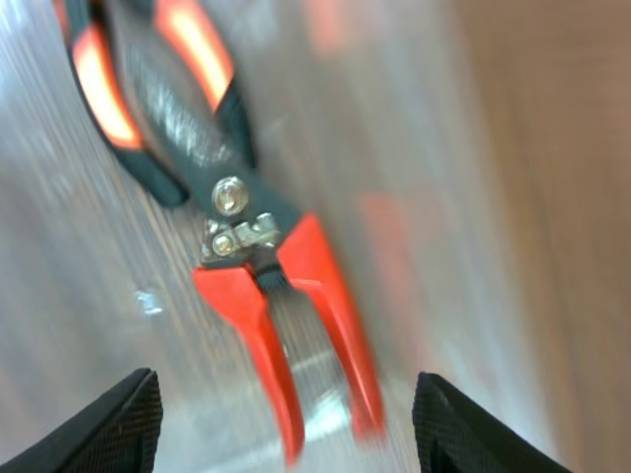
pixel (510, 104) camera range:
7 in
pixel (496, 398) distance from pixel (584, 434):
2 in
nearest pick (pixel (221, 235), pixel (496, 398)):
pixel (221, 235)
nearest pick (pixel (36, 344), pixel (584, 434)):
pixel (36, 344)
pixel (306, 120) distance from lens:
7 in
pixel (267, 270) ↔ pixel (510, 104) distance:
5 in
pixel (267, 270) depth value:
6 in
